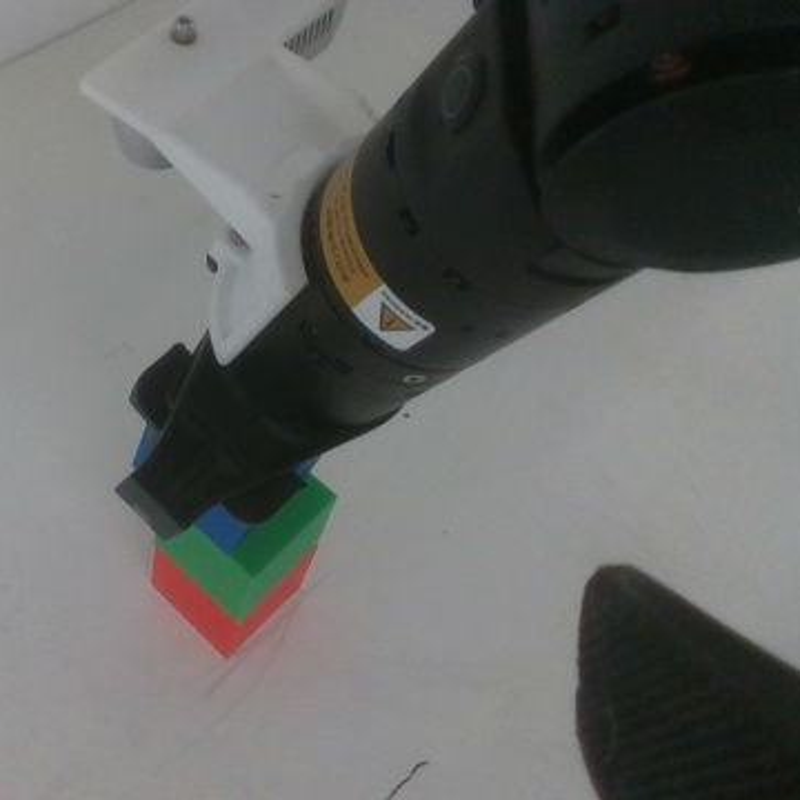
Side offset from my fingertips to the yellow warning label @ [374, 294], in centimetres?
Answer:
It comes to 2.3 centimetres to the right.
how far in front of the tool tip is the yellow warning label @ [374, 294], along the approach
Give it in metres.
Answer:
Something like 0.106 metres.
